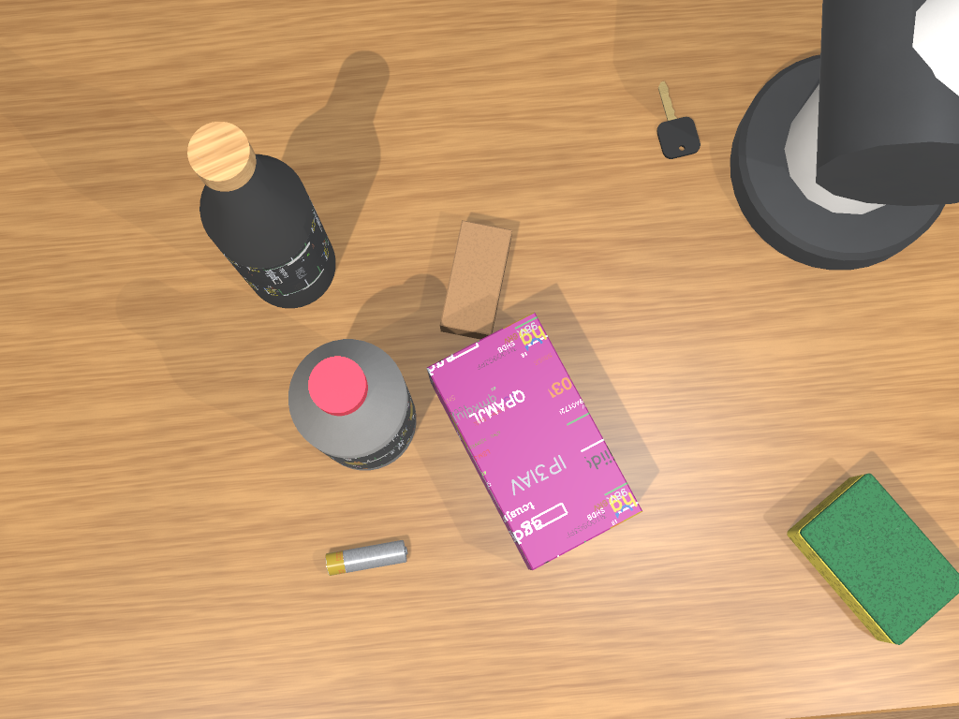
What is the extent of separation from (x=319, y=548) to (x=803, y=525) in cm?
30.5

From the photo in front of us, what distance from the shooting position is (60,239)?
2.707ft

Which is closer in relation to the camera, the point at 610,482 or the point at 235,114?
the point at 610,482

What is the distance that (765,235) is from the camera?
0.812 m

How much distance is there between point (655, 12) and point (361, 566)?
0.424 m

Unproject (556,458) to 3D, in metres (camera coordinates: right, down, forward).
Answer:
(0.046, 0.059, 0.735)

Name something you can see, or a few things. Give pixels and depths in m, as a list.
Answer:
- sponge [876,559]: 0.752 m

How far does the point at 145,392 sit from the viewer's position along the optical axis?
808mm

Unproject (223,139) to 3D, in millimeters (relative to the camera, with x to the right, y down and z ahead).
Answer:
(-123, -106, 595)

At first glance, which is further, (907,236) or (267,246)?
(907,236)

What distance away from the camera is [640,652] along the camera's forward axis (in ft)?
2.565

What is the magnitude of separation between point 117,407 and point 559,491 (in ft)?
0.976

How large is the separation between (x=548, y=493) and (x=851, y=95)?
0.919 feet

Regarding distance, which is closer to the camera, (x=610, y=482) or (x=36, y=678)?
(x=610, y=482)

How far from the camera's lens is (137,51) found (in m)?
0.846

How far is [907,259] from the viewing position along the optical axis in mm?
823

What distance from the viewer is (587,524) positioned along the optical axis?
2.391 feet

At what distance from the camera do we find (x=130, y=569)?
790 millimetres
